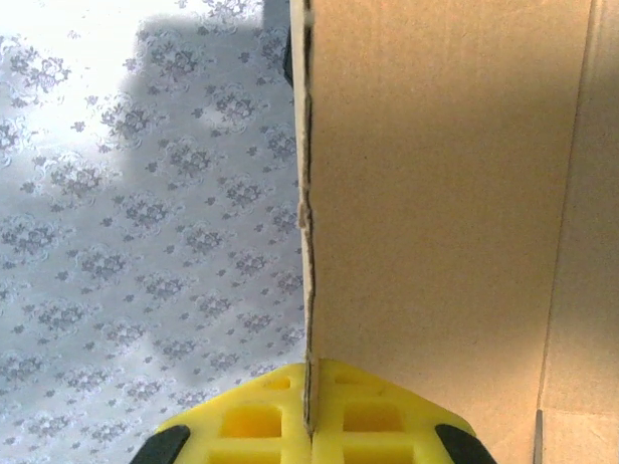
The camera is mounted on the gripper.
[request] the depth at the surface at 5,212? Answer in a sentence.
[reply] I'd estimate 42.2 centimetres.
[request] The surface at 59,450 nearer to the lens than the surface at 11,17?
[reply] no
[request] Along the viewing direction, how far away is the surface at 75,26? Tell me briefly.
[reply] 38.6 centimetres, roughly.
[request] What's the length of the vector from the surface at 120,13 to the surface at 59,450? Answer in a sentence.
[reply] My estimate is 60.8 centimetres.
[request] The surface at 120,13 vs the surface at 42,412: is the first one nearer the camera?
[reply] yes
[request] Report the point-to-point distance between the surface at 11,17 and the surface at 47,32. Tell me briefly.
[reply] approx 2.8 centimetres
